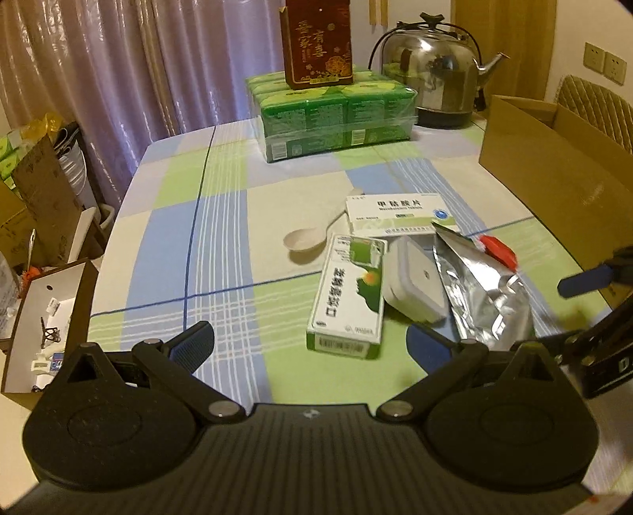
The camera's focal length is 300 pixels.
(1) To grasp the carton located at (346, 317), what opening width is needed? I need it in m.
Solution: Maybe 0.05 m.
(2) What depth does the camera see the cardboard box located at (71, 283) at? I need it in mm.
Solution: Looks like 514 mm.
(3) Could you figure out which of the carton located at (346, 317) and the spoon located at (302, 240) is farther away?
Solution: The spoon is more distant.
